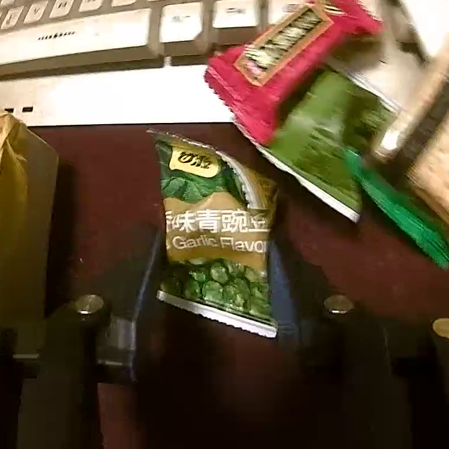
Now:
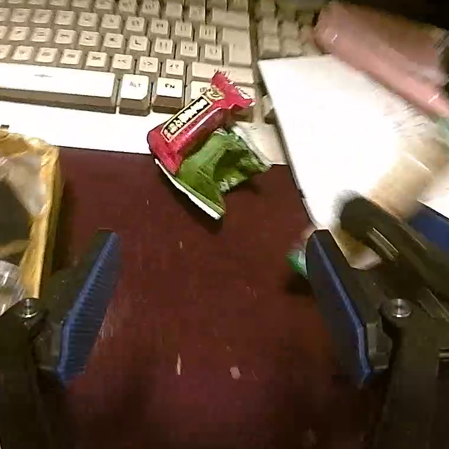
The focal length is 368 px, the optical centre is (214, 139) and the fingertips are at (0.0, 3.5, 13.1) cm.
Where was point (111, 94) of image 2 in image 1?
[147, 40]
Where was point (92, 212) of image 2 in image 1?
[116, 208]
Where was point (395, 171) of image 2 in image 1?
out of view
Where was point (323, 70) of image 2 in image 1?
out of view
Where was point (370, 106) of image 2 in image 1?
out of view
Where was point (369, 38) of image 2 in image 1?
out of view
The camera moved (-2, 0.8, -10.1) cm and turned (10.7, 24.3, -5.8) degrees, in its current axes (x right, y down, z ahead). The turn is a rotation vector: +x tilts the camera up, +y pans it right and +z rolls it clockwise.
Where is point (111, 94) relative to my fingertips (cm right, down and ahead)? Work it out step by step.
Match in image 1: (147, 40)
Lens distortion: small
Without the rotation = (147, 40) rotated by (-10.7, -24.3, 5.8) degrees = (-24, 85)
Shift in x = -24 − 111 = -135 px
Pixels from centre = -24 − 214 = -238 px
Depth = (focal length × move right − pixels from centre × move ahead) / shift = (368 × (-2) − (-238) × (-10.1)) / (-135) = (-736 − 2403.8) / (-135) = -3139.8 / (-135) = 23.3 cm
Right of the camera ≈ -6.8 cm
Down from the camera ≈ -2.9 cm
From the fingertips = (right, down, depth) − fingertips = (-6.8, -2.9, 23.3) − (0.0, 3.5, 13.1) = (-6.8, -6.4, 10.2) cm
Between the fingers? no
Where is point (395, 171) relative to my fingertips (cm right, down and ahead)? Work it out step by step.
Match in image 1: out of view, so can't triangulate
Estimated depth ≈ 25.3 cm
Right of the camera ≈ 13.6 cm
Down from the camera ≈ 2.4 cm
From the fingertips = (right, down, depth) − fingertips = (13.6, 2.4, 25.3) − (0.0, 3.5, 13.1) = (13.6, -1.1, 12.2) cm
Between the fingers? no
